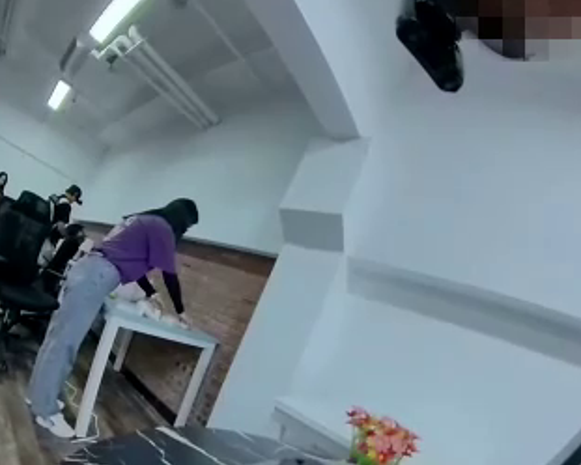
extra depth of the surface at (279, 64) over the surface at (383, 210) (metres): 1.03
the surface at (398, 305) distance to camera (metres): 1.33
the surface at (243, 62) depth value (metres): 2.63
the surface at (260, 148) or the surface at (404, 348) in front: surface at (404, 348)
the surface at (236, 120) z distance from camera (metres): 2.93
estimated 3D distance, the surface at (398, 305) to the surface at (279, 64) (metres): 2.29
